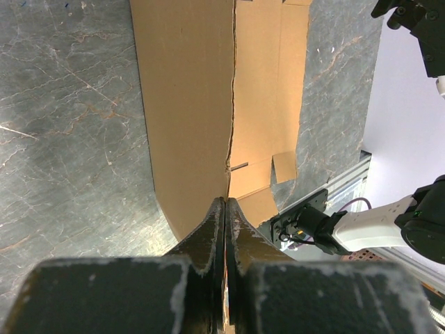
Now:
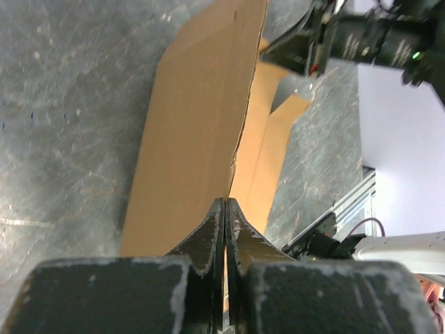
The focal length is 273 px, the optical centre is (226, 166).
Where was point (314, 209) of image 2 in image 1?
[309, 182]
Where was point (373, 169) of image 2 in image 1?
[370, 154]
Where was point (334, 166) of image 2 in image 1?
[336, 142]
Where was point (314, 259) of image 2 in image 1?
[301, 232]
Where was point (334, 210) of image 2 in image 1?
[327, 187]
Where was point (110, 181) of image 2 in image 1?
[109, 101]
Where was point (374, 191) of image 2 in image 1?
[366, 176]
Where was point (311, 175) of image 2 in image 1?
[314, 145]
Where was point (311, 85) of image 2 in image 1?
[333, 48]
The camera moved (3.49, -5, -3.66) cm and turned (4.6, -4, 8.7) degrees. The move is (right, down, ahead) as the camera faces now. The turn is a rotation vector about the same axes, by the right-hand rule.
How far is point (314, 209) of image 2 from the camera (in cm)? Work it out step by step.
Same point in image 1: (309, 182)
Lens distortion: small
With the camera's turn undone = (309, 182) rotated by (-4.6, 4, -8.7) degrees = (334, 190)
Disparity in x = 334 - 314 = 20 px
Pixels from centre = 334 - 226 = 108 px
Depth = (focal length * move right - pixels from centre * move ahead) / disparity = (273 * 3.49 - 108 * (-3.66)) / 20 = (952.77 - (-395.28)) / 20 = 1348.05 / 20 = 67.4 cm
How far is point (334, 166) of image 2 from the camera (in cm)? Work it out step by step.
Same point in image 1: (336, 142)
Lens distortion: small
With the camera's turn undone = (336, 142) rotated by (-4.6, 4, -8.7) degrees = (355, 145)
Disparity in x = 355 - 334 = 21 px
Pixels from centre = 355 - 226 = 129 px
Depth = (focal length * move right - pixels from centre * move ahead) / disparity = (273 * 3.49 - 129 * (-3.66)) / 21 = (952.77 - (-472.14)) / 21 = 1424.91 / 21 = 67.9 cm
